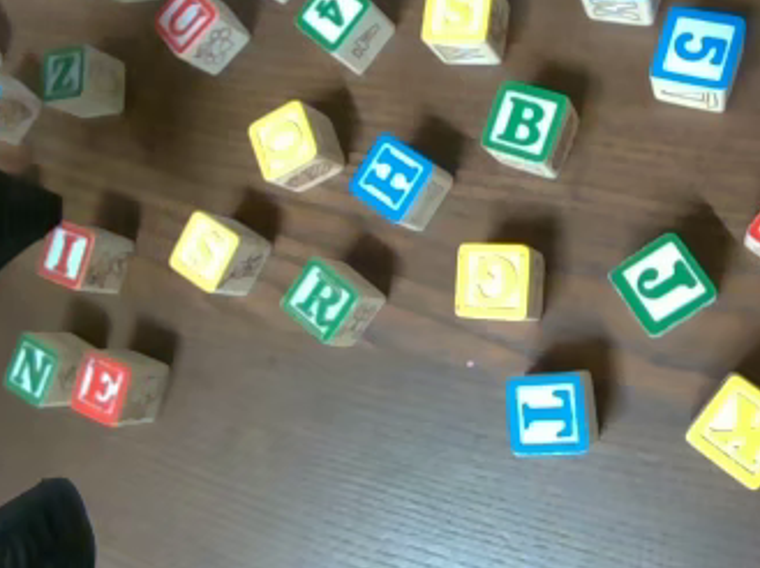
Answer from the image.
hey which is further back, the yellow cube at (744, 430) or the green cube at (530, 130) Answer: green cube
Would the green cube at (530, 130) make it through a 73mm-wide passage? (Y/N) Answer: Y
